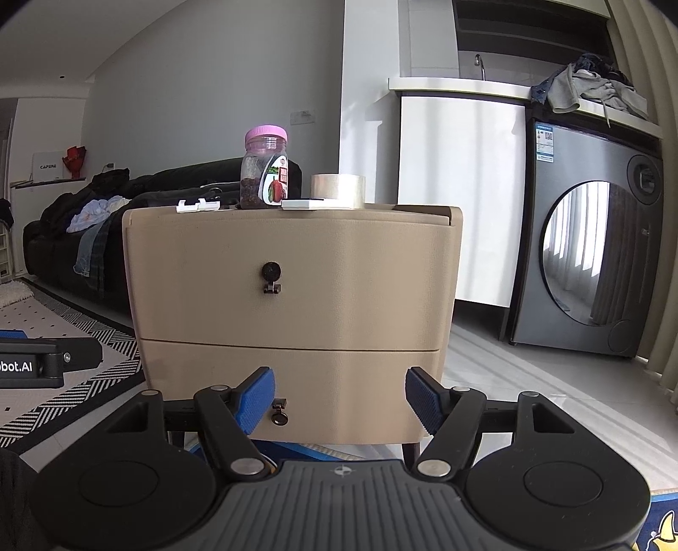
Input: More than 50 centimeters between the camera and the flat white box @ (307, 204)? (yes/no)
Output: no
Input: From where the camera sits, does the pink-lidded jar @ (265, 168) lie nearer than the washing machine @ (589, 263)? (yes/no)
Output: yes
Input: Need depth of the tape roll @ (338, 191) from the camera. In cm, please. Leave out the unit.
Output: 45.1
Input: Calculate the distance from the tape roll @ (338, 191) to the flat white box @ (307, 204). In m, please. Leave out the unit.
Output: 0.141
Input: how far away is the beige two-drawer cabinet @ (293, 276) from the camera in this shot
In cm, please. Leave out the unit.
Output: 34.7
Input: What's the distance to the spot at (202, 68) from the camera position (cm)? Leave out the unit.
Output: 180.8
